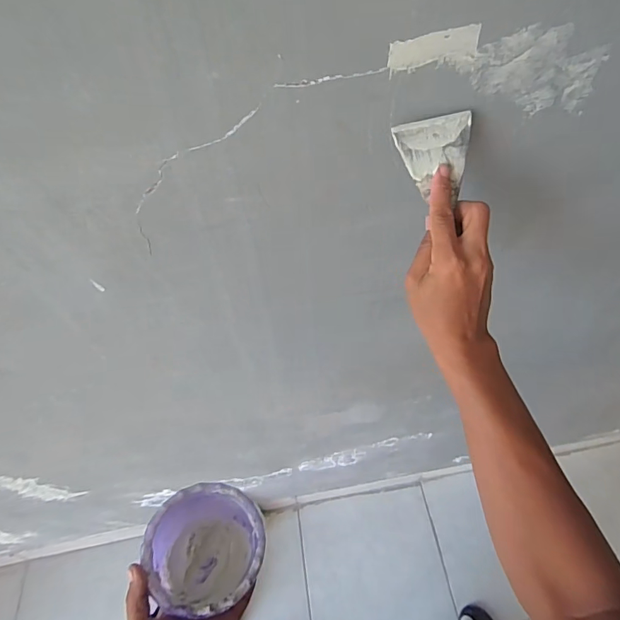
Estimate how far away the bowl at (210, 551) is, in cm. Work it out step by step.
Edges: (201, 482), (201, 619)
Physical size ≈ 16.0 cm
Size in the image = 619 − 482 = 137 px
Focal length ≈ 440 px
Depth = focal length × physical size ÷ size in the image = 440 × 16.0 ÷ 137 = 51.4 cm
